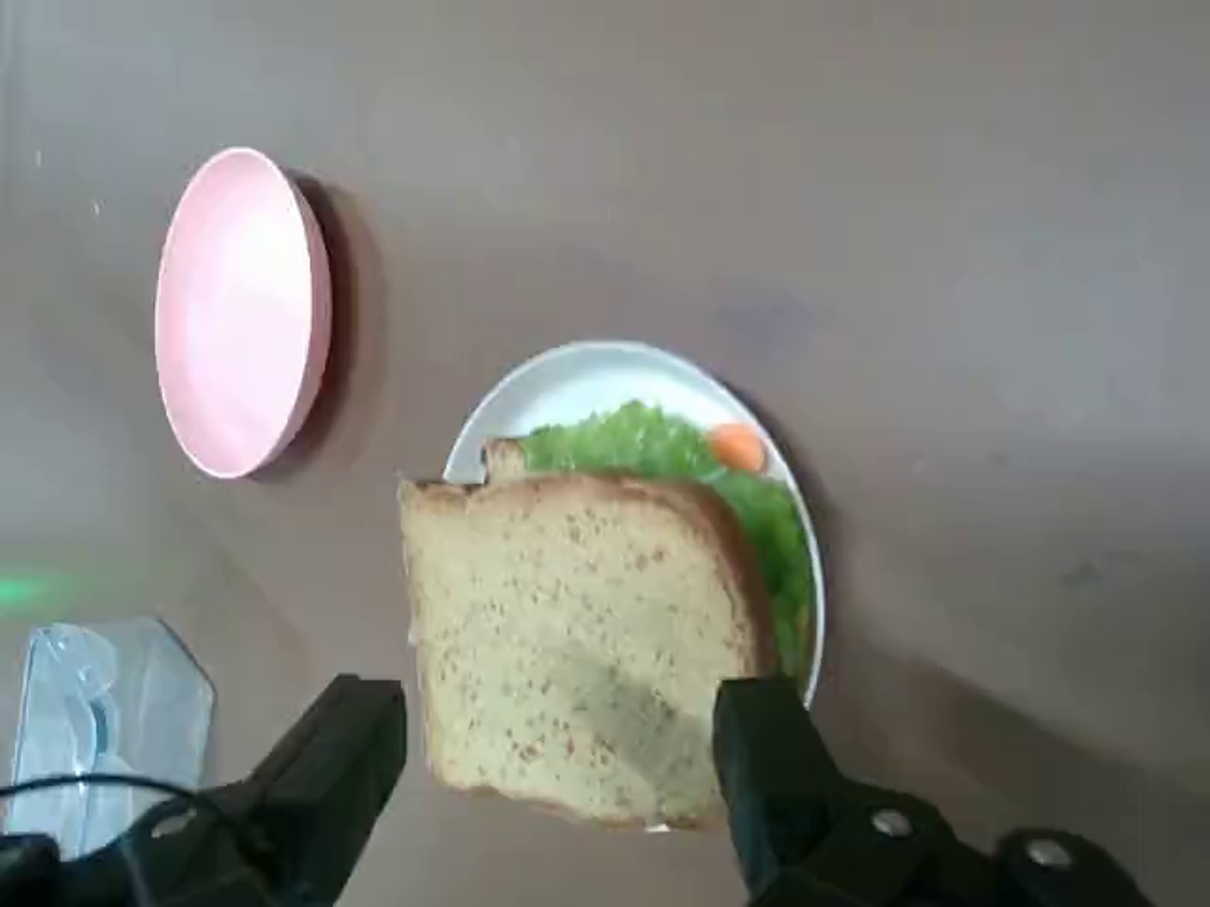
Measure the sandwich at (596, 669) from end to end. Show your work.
Real span ≈ 10.7 cm
Edge pixels: (582, 473), (608, 822)
Span in pixels = √((608 − 582)² + (822 − 473)²) = 350 px
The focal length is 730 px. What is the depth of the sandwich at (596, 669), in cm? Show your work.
Distance = focal length × real span ÷ span in pixels = 730 × 10.7 ÷ 350 = 22.3 cm
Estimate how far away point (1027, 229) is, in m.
0.21
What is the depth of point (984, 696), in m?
0.22
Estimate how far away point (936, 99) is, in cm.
22.2
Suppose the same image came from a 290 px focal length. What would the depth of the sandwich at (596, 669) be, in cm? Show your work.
Distance = focal length × real span ÷ span in pixels = 290 × 10.7 ÷ 350 = 8.9 cm
